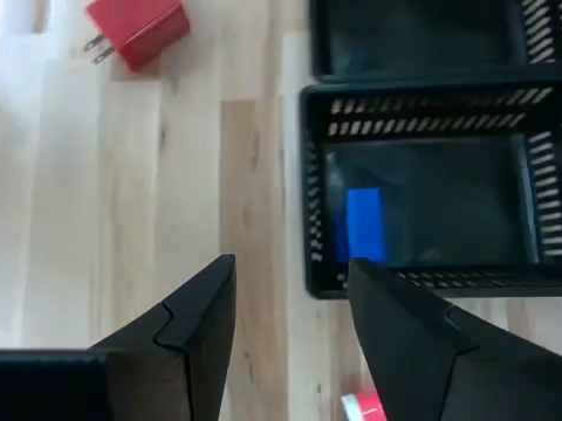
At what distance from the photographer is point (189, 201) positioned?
0.26 meters

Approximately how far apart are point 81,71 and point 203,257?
0.17 metres

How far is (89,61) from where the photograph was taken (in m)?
0.28

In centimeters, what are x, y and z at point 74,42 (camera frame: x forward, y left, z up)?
(28.1, 15.9, 12.9)

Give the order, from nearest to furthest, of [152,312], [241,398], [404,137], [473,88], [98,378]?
[98,378]
[152,312]
[473,88]
[241,398]
[404,137]

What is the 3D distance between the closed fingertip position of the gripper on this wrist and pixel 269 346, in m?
0.15

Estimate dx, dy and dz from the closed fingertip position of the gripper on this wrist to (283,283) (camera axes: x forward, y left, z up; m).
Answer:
(0.138, 0.002, -0.028)

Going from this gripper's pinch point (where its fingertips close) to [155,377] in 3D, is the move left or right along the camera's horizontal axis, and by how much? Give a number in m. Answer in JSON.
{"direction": "left", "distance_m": 0.019}

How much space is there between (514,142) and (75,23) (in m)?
0.33

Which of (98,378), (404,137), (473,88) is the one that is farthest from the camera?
(404,137)

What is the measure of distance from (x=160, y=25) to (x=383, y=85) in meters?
0.16

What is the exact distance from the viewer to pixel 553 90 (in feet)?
0.71

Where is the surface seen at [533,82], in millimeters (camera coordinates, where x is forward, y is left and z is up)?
(207, -133, 68)

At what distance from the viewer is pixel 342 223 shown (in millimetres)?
249

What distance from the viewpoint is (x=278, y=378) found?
9.38 inches

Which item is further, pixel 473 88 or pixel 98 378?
pixel 473 88

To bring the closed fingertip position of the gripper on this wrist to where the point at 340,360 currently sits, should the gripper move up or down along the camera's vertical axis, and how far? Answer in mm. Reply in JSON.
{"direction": "down", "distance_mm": 74}

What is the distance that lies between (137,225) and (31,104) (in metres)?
0.13

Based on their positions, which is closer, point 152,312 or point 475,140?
point 152,312

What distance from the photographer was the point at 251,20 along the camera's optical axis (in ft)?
0.91

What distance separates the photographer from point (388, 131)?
25.4 cm

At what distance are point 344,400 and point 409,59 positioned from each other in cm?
22.6

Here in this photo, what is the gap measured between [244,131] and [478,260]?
17.4 centimetres

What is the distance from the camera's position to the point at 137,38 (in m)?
0.25

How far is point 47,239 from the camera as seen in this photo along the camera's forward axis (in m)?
0.26

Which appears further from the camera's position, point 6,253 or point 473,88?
point 6,253

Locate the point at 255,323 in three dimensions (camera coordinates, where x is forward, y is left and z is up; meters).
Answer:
(0.244, 0.017, -0.073)
